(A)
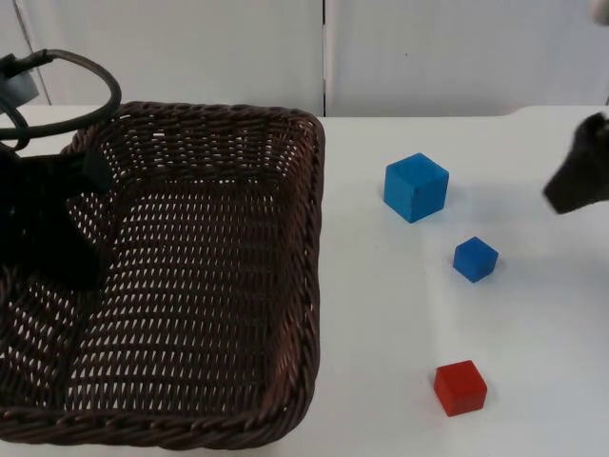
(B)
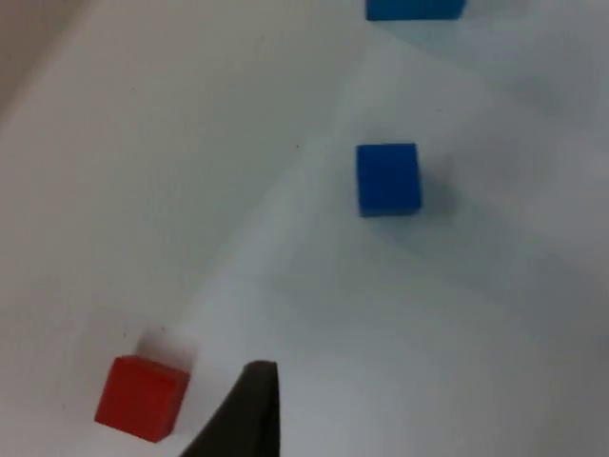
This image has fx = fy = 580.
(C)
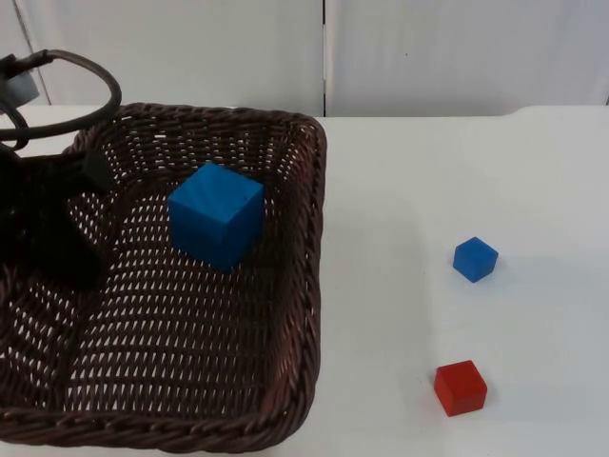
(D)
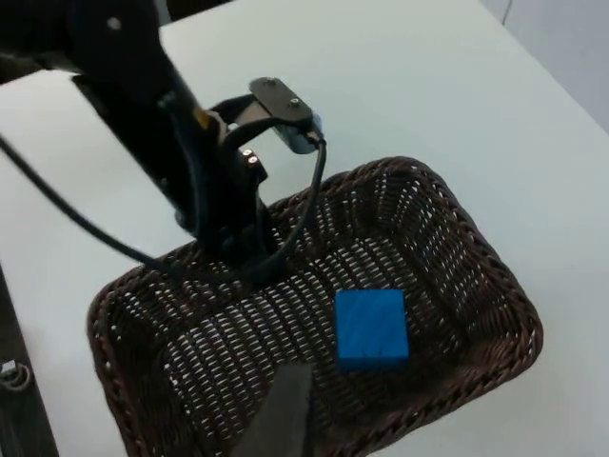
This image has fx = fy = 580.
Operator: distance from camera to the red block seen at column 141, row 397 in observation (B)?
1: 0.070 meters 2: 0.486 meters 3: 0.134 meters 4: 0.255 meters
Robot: 4
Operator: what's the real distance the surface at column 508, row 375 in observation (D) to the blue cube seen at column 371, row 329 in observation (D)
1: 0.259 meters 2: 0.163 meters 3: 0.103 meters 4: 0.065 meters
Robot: 3
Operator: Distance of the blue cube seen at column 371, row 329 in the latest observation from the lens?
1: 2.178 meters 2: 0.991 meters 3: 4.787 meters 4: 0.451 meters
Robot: 4
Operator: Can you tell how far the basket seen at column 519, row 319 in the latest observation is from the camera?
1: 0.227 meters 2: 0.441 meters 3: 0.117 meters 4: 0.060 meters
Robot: 2
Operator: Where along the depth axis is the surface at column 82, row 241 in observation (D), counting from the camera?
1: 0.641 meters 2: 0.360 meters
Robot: 1
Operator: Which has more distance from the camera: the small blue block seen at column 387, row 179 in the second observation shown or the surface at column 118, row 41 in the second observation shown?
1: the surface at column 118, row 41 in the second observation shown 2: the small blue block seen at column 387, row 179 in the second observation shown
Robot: 1
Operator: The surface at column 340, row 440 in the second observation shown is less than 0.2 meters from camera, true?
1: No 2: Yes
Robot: 1
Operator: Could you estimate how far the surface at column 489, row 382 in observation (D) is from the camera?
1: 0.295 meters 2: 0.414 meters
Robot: 2
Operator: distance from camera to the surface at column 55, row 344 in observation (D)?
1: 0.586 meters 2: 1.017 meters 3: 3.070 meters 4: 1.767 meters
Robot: 1
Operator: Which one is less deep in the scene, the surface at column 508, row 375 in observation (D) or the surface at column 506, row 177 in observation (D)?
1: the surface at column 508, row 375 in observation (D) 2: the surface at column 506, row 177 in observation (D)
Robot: 1
